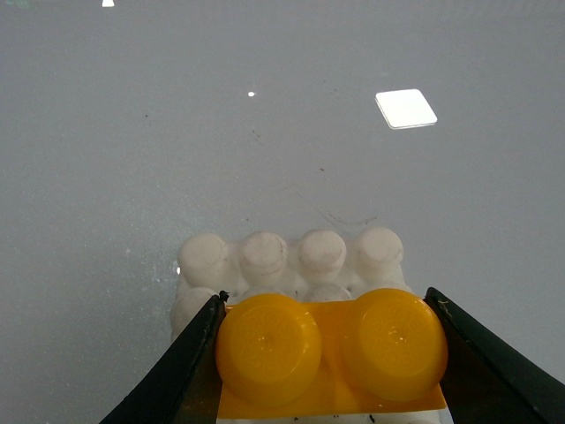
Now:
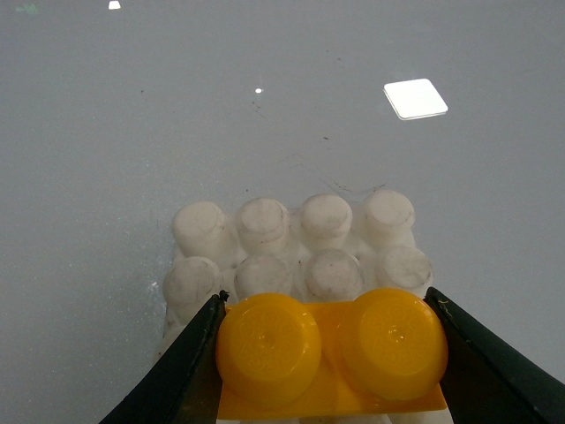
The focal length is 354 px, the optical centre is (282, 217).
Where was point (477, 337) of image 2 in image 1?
on the gripper
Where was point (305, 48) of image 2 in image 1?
[303, 77]
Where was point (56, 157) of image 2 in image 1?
[63, 181]
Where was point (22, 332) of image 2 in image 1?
[32, 355]
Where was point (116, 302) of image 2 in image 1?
[123, 327]
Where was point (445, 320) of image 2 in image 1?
on the gripper
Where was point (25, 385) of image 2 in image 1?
[35, 407]
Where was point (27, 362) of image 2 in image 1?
[37, 385]
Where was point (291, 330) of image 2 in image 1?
moved
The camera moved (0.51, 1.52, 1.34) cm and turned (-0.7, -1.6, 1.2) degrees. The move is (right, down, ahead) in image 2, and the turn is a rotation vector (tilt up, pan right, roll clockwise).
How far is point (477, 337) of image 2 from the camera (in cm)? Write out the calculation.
Same point in image 1: it moves with the camera, so can't triangulate
Depth by eye ≈ 7.8 cm
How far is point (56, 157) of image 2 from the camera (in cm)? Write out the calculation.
Same point in image 1: (63, 181)
Lens distortion: small
With the camera's turn undone = (63, 181) rotated by (0.7, 1.6, -1.2) degrees = (75, 182)
Shift in y = 182 - 157 = 25 px
Pixels from centre = 182 - 217 = -35 px
Depth = (focal length · move down - pixels from centre · move ahead) / shift = (354 · 1.52 - (-35) · 1.34) / 25 = (538.08 - (-46.9)) / 25 = 584.98 / 25 = 23.4 cm
